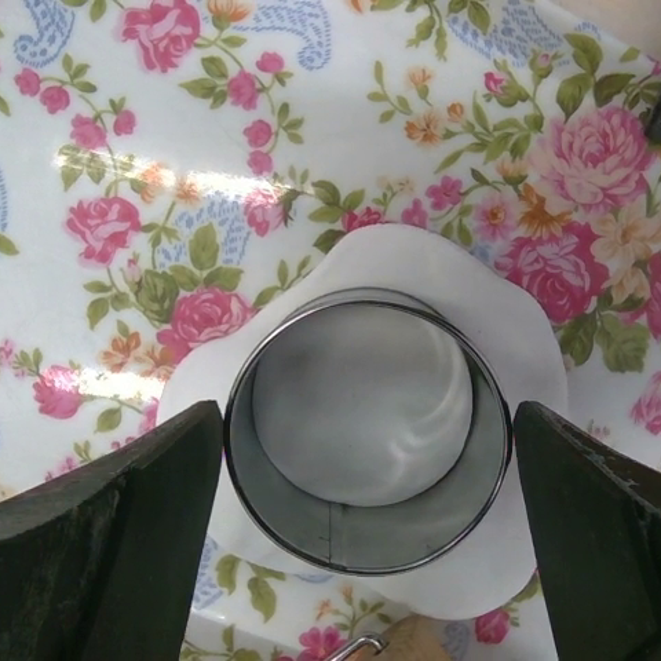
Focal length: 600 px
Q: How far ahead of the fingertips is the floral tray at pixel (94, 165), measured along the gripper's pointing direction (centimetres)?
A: 5.8
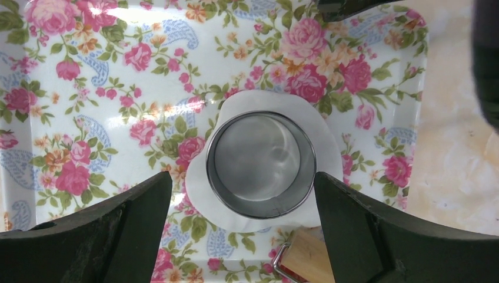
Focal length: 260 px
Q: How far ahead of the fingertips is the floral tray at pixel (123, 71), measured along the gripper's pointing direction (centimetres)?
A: 7.7
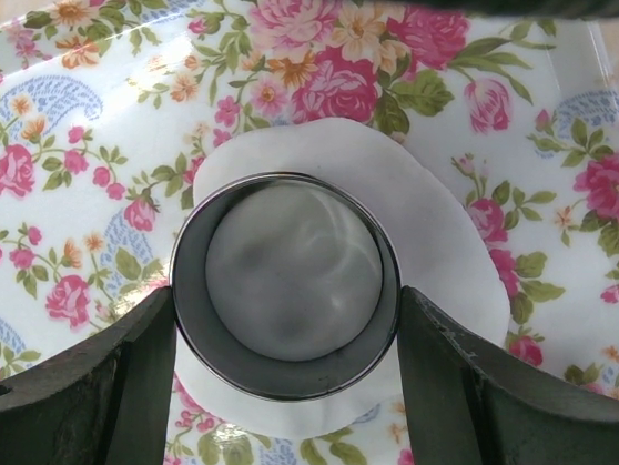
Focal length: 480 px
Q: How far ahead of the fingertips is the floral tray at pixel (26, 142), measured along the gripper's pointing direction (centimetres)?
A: 6.2
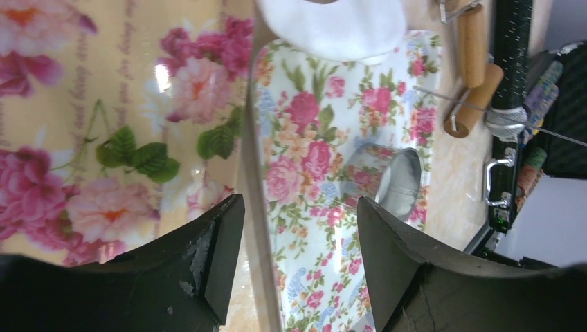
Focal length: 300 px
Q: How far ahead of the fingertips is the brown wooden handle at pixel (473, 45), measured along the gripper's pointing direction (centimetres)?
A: 21.2
